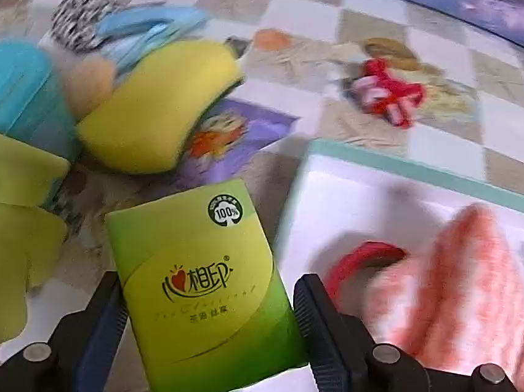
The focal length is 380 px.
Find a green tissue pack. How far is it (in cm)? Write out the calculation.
Pixel: (206, 294)
Opposite edges: (128, 316), (276, 271)
Apparent size = √((276 - 128)² + (316 - 271)²) = 155 px
Real size ≈ 4.5 cm
Depth = focal length · real size / apparent size = 380 · 4.5 / 155 = 11.0 cm
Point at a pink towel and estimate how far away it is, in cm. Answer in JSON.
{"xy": [471, 289], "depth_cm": 12.6}
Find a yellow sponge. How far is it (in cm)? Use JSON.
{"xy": [163, 110], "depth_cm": 20.5}
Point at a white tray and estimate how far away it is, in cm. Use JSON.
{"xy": [435, 190], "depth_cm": 20.1}
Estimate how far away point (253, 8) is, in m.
0.321
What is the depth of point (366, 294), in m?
0.163
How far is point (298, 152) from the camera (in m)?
0.238
